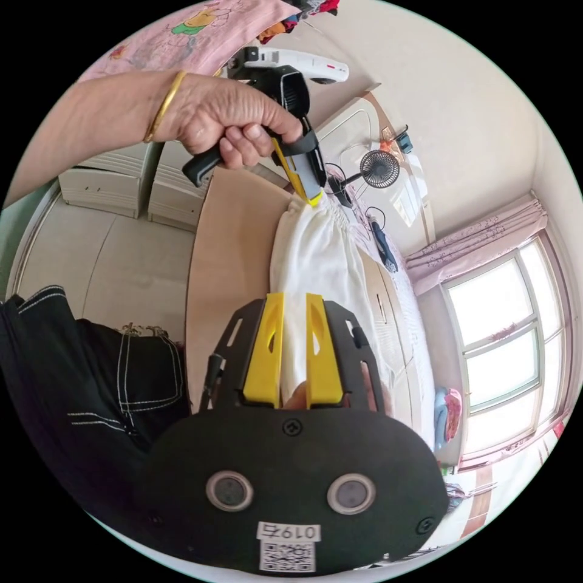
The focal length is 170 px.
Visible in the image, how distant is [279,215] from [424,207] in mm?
2431

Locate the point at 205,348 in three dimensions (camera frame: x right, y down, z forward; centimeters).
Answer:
(-12.8, 7.2, 21.8)

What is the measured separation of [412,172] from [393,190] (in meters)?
0.307

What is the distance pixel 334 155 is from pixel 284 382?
1.528 metres

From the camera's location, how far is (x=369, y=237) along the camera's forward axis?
48.69 inches

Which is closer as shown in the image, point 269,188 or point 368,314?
point 269,188

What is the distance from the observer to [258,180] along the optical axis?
1.359ft

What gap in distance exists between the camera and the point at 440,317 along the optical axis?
7.821 ft

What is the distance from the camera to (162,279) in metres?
0.834

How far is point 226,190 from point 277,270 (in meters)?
0.230

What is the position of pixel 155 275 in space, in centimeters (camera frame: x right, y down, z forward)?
(-82.3, -12.9, 80.8)

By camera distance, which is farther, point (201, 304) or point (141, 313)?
point (141, 313)

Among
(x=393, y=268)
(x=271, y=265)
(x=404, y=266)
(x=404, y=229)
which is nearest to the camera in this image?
(x=271, y=265)

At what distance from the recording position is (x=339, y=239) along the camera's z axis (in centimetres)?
47.9

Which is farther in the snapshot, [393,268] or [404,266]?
[404,266]

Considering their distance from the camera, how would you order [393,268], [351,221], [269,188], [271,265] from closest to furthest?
1. [271,265]
2. [269,188]
3. [351,221]
4. [393,268]

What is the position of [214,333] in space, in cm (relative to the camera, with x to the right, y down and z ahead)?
(-11.9, 5.4, 23.3)

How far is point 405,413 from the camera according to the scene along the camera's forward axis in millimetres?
671

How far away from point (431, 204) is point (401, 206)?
23.36 inches

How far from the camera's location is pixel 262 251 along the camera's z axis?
0.347 meters

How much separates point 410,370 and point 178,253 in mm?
1713

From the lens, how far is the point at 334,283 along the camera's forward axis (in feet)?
1.490

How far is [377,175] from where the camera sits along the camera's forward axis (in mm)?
864
